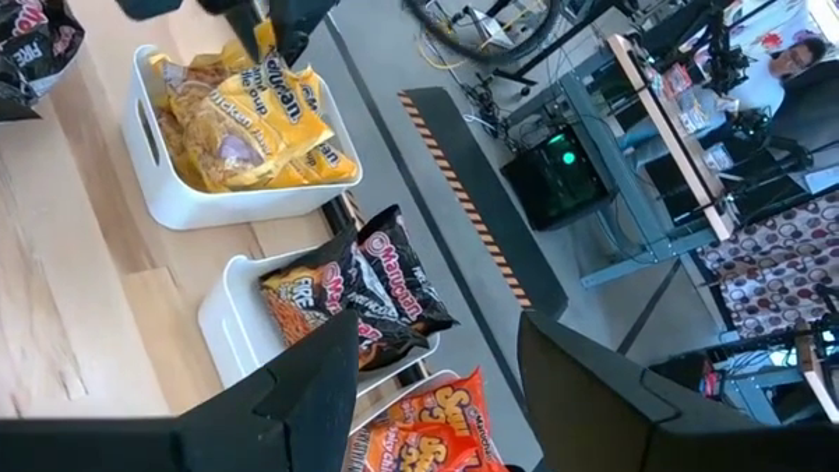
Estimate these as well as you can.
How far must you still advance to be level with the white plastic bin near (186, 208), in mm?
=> Approximately 258 millimeters.
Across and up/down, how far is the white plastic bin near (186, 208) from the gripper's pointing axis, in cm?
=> Left 18.4 centimeters, down 4.0 centimeters.
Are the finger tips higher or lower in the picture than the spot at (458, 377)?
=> Higher.
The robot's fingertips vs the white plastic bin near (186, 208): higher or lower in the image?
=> Lower.
